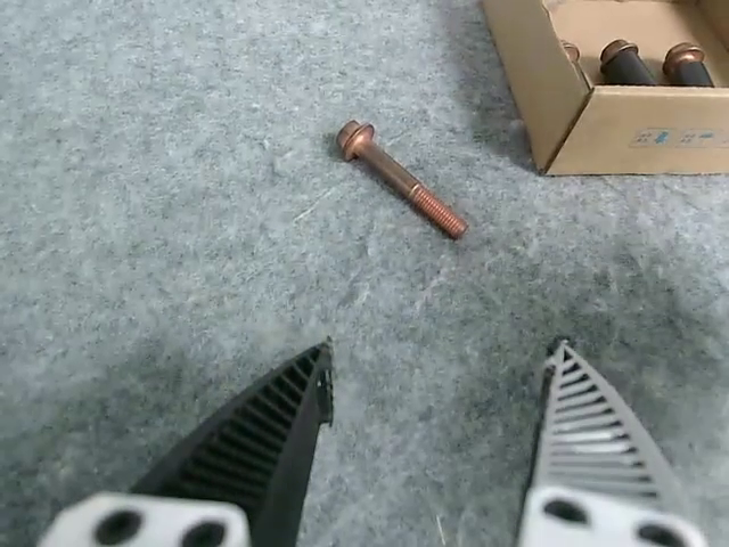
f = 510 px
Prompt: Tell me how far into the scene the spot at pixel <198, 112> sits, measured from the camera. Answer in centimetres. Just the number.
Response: 26.4

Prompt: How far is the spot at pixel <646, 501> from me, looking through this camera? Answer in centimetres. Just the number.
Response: 7.7

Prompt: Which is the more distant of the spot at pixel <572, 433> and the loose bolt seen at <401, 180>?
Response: loose bolt seen at <401, 180>

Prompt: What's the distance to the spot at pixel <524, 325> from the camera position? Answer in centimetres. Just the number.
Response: 21.3

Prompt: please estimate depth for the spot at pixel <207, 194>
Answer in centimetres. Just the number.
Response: 23.7

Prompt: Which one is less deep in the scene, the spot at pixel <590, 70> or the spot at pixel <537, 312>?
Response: spot at pixel <537, 312>

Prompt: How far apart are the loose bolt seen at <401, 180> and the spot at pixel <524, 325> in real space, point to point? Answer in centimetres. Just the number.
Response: 8.6

